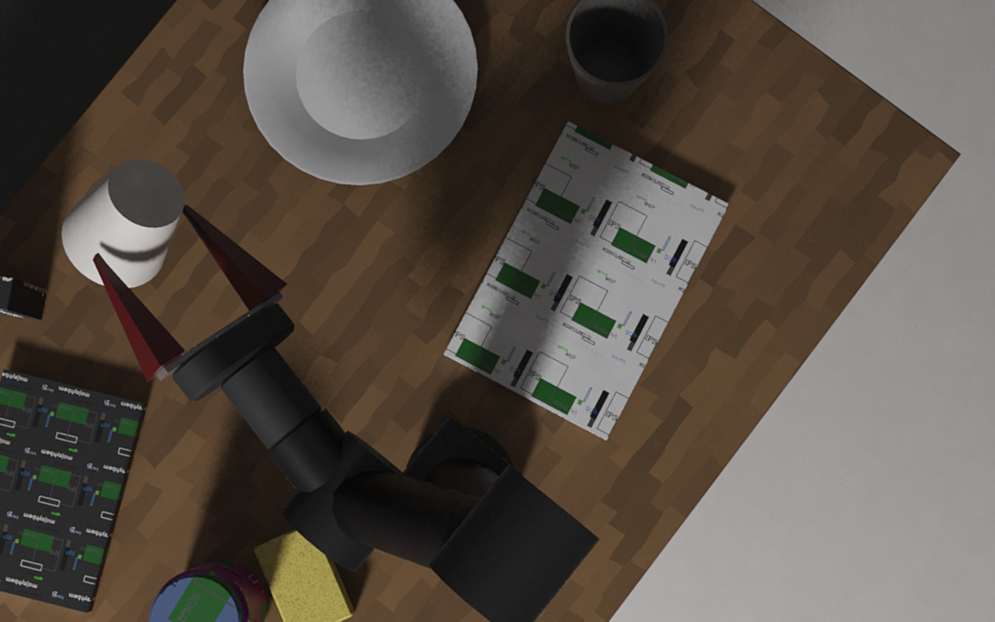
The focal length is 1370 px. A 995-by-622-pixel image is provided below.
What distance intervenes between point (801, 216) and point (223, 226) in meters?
0.533

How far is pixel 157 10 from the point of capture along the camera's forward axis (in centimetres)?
191.8

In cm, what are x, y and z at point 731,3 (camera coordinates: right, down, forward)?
(22.0, -28.8, 128.5)

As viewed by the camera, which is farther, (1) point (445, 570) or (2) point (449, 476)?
(2) point (449, 476)

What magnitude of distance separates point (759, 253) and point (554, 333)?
0.203 meters

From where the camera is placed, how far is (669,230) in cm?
125.2

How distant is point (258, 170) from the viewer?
1.271 metres

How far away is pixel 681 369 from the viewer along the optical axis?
4.098ft

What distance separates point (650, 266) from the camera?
1248 millimetres

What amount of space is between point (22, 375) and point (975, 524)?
143.7 centimetres

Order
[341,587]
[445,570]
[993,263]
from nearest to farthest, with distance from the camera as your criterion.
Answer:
[445,570]
[341,587]
[993,263]

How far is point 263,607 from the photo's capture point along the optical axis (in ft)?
3.959

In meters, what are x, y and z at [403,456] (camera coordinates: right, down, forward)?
(-0.086, 0.131, 1.243)

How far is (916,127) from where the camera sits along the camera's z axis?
4.171 feet

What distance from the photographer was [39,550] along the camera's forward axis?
1.220 meters

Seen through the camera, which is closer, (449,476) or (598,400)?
(449,476)

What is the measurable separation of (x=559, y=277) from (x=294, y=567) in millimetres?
350
